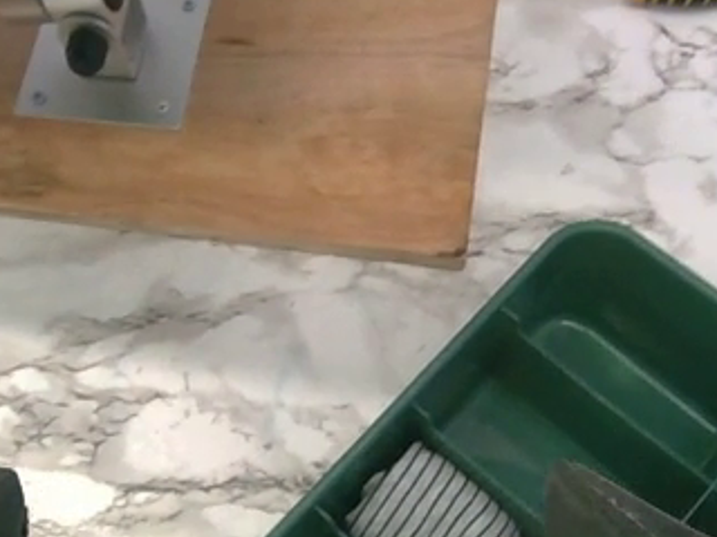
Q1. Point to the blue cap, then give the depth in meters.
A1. I can't find the blue cap in this picture.

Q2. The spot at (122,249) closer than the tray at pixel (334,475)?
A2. No

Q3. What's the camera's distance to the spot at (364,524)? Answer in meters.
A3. 0.369 m

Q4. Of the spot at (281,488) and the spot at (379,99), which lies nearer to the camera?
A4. The spot at (281,488)

